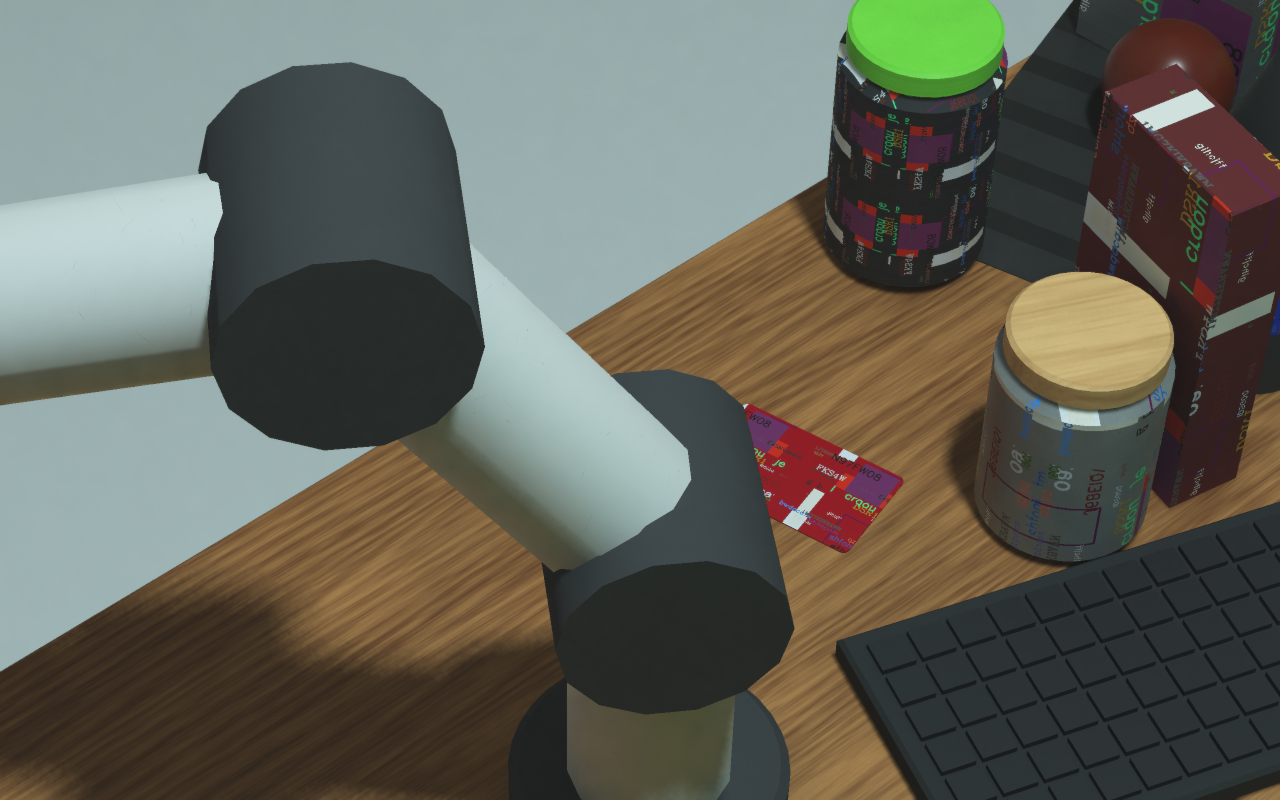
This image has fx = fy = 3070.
How far into the scene is the jar at x=1074, y=416, counting from the camera? Answer in meters. Reply in plain English. Estimated at 1.30 meters.
Estimate the real-world distance between the box at x=1192, y=256 and the jar at x=1074, y=416. Answer in meters. Reply in plain English. 0.08 meters or so.
What's the 3D distance the card at x=817, y=482 to the spot at pixel x=1186, y=434? Answer in meters. Reply in plain English. Around 0.17 meters, point to point.
For this image, determine the depth of the card at x=817, y=482. Answer in meters. Reply in plain English. It's about 1.40 meters away.
distance from camera to the box at x=1192, y=256? Answer in meters. Reply in plain English. About 1.30 meters from the camera.
How far back from the lens is the spot at pixel x=1197, y=446? Answer in meters. Reply in plain English. Maybe 1.37 meters.
So how far away from us is the spot at pixel x=978, y=617 in this picture? Answer in meters. Reply in plain English. That's 1.32 meters.
If I'm looking through this camera, how far away is the spot at pixel x=1186, y=434? Answer in meters. Reply in plain English. It's 1.35 meters away.
